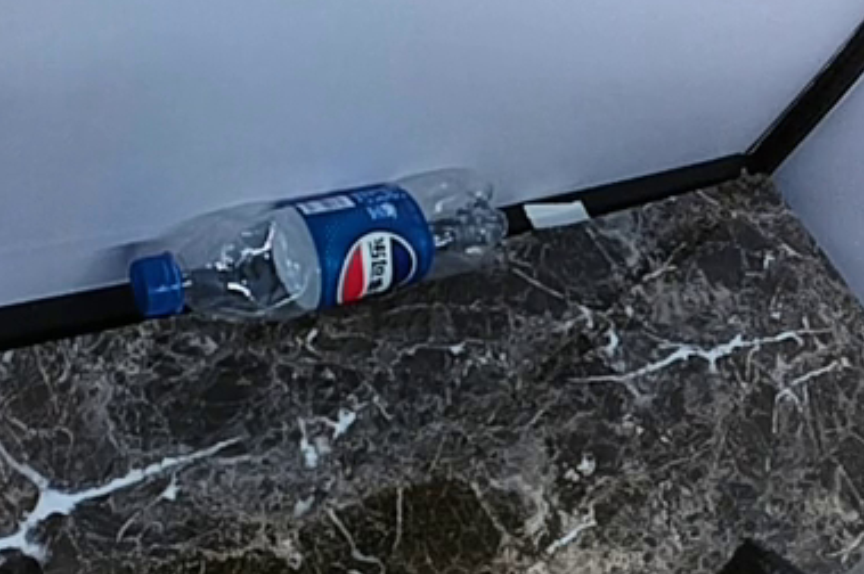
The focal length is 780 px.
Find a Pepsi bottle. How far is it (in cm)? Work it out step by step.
Pixel: (265, 260)
Edges: (308, 196), (327, 306)
Size in the image = √((327 - 308)² + (306 - 196)²) = 112 px
True size ≈ 6.2 cm
Distance = focal length × true size / size in the image = 780 × 6.2 / 112 = 43.2 cm
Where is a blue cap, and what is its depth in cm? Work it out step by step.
Pixel: (158, 290)
Edges: (152, 255), (162, 315)
Size in the image = √((162 - 152)² + (315 - 255)²) = 61 px
True size ≈ 3.1 cm
Distance = focal length × true size / size in the image = 780 × 3.1 / 61 = 39.6 cm
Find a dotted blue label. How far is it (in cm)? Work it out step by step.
Pixel: (372, 233)
Edges: (353, 191), (382, 292)
Size in the image = √((382 - 353)² + (292 - 191)²) = 105 px
True size ≈ 6.0 cm
Distance = focal length × true size / size in the image = 780 × 6.0 / 105 = 44.6 cm
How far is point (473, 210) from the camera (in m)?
0.481
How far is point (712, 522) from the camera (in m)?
0.453
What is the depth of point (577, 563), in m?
0.404
